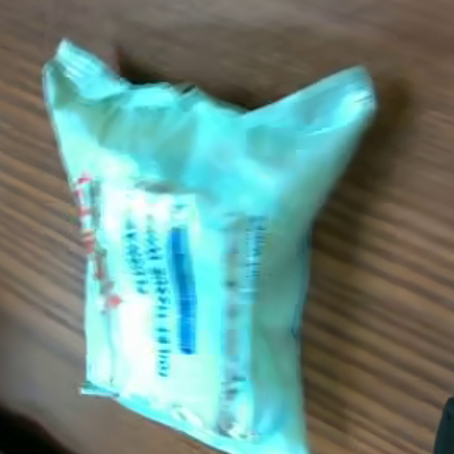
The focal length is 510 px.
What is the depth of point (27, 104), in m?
0.167
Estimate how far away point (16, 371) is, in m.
0.262
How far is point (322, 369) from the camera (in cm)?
16.3
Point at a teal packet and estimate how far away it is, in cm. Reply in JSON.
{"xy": [204, 177], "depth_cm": 11.0}
